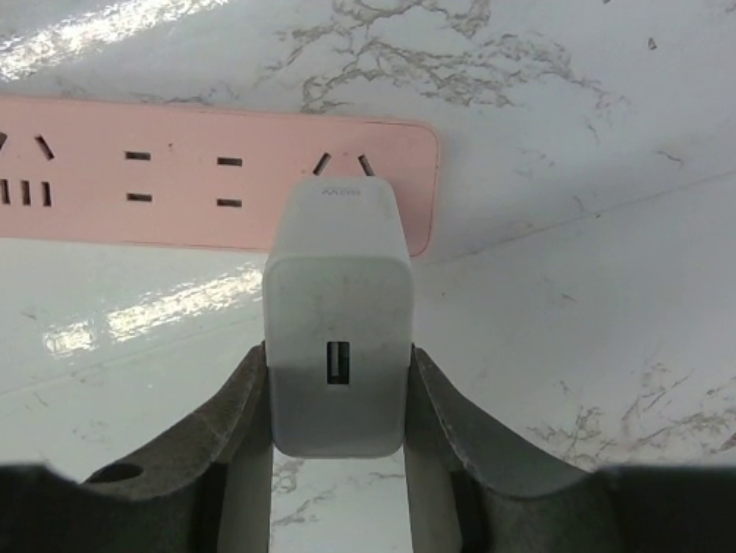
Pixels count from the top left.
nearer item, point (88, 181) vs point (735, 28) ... point (88, 181)
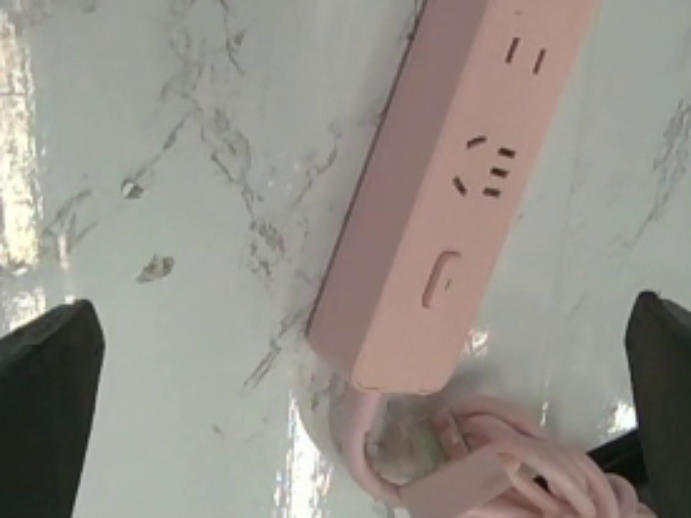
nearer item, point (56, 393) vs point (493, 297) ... point (56, 393)
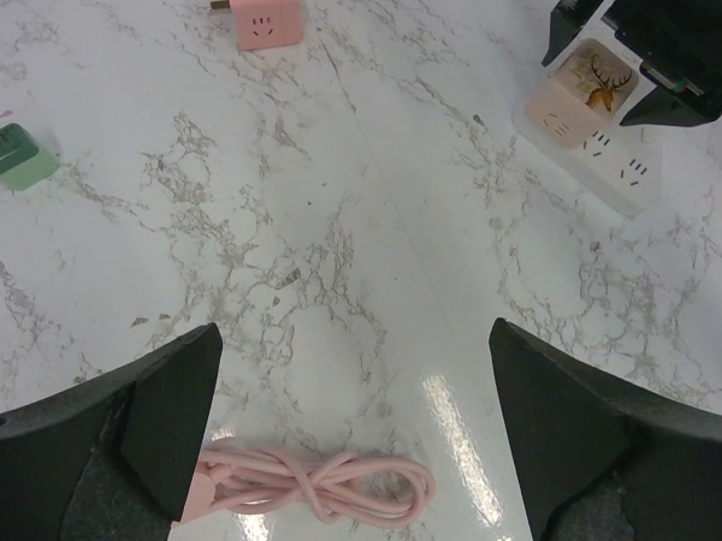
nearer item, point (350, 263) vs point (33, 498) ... point (33, 498)
